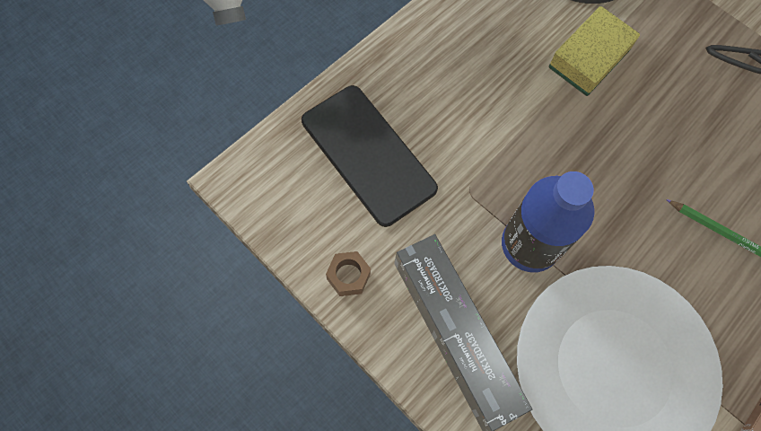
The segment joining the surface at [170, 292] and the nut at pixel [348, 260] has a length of 38 inches.
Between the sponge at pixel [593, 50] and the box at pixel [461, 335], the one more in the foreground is the box.
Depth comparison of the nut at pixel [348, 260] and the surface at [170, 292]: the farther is the surface at [170, 292].
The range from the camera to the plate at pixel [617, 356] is 26 inches.
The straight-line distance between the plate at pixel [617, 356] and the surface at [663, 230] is 6 inches.
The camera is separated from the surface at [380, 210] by 28 inches.
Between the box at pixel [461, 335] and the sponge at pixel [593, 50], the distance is 14 inches.
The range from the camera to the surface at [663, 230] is 28 inches.
